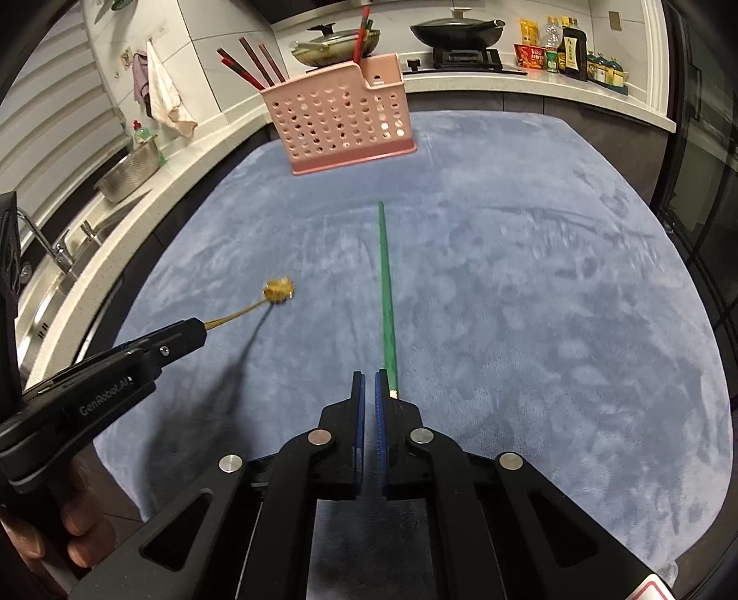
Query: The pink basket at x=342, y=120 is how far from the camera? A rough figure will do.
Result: 0.31 meters.
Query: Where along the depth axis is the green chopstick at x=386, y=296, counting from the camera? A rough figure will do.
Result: 0.21 meters.
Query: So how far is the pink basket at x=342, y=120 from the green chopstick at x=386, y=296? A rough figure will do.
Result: 0.26 meters.
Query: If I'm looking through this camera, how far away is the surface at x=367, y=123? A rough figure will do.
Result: 0.32 meters.
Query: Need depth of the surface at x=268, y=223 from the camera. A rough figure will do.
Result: 0.32 meters.
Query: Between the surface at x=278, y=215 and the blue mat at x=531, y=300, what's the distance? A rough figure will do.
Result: 0.29 meters.
